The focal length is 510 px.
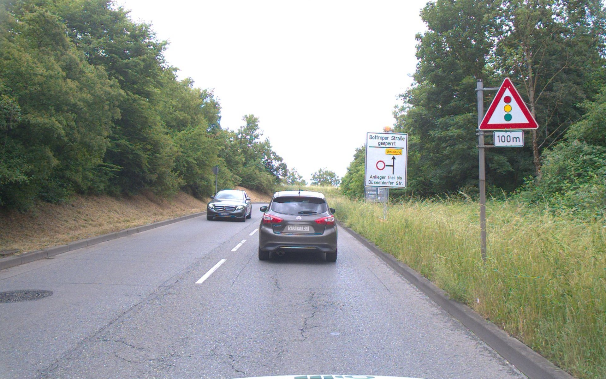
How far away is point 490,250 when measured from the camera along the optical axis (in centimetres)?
684

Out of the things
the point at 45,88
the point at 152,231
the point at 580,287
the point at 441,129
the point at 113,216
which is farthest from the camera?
the point at 441,129

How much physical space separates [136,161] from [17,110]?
11.6m

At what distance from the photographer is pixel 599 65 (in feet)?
105

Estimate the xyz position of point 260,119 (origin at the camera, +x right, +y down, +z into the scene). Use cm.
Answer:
(-732, -988, 7862)

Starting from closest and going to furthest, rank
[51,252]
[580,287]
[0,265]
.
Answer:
1. [580,287]
2. [0,265]
3. [51,252]

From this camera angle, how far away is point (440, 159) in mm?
30368

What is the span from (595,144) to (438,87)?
14741 millimetres

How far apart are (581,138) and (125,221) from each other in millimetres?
18251

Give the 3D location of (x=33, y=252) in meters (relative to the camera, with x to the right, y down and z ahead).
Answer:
(-5.66, 1.30, 10.51)

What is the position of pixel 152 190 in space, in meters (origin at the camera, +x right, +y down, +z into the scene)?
(-7.57, 0.18, 24.88)

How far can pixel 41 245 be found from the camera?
461 inches

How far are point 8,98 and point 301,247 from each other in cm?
726

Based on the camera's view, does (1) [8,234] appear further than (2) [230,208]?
No

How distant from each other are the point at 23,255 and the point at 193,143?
22323 millimetres

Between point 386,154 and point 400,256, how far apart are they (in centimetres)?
905

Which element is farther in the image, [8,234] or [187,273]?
[8,234]

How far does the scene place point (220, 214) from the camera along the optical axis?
974 inches

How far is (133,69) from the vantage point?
21982 mm

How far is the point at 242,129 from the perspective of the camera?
77.3 metres

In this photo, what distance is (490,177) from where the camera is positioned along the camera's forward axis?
26.9 metres

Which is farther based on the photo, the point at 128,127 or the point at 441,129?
the point at 441,129

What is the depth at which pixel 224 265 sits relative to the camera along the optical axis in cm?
1045
